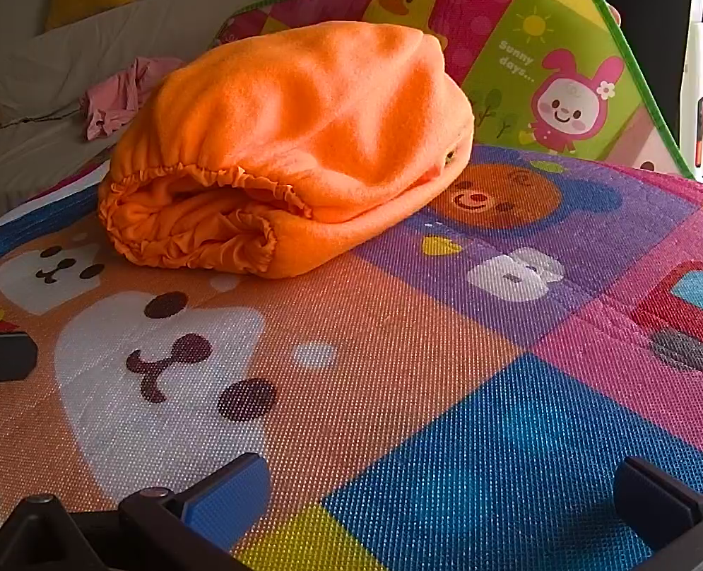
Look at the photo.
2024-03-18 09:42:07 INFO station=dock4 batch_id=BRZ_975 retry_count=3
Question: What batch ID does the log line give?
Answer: The batch ID is BRZ_975.

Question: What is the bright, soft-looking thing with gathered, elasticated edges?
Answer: It is a rolled or folded piece of orange fabric.

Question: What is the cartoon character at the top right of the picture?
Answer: It is a pink rabbit with a flower by its ear.

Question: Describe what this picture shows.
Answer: A bundle of orange cloth rests on a colourful mat printed with cartoon animals, with gripper jaws at the bottom of the view and a pale, couch-like surface behind.

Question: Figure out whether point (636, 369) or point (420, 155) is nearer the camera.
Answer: point (636, 369)

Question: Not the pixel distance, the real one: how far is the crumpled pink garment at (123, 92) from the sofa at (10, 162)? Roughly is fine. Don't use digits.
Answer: two hundred ninety-nine millimetres

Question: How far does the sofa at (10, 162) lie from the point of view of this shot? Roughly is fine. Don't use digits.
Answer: nine hundred seventy-six millimetres

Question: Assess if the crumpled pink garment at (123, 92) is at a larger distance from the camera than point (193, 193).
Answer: yes

